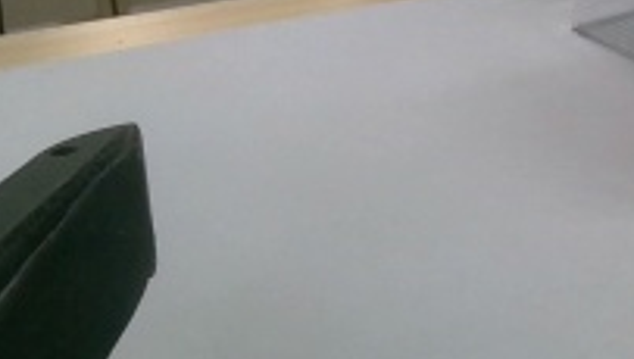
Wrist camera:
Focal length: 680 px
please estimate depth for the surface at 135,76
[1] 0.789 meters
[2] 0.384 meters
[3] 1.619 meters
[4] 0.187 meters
[2] 0.384 meters
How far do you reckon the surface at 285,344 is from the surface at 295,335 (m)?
0.005 meters.
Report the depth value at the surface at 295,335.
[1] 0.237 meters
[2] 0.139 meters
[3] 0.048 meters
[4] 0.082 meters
[1] 0.237 meters
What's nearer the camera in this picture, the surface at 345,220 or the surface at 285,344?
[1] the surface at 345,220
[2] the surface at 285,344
[2] the surface at 285,344
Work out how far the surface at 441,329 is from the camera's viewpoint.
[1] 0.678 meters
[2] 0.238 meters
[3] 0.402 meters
[2] 0.238 meters
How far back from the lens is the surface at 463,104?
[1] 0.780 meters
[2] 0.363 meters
[2] 0.363 meters
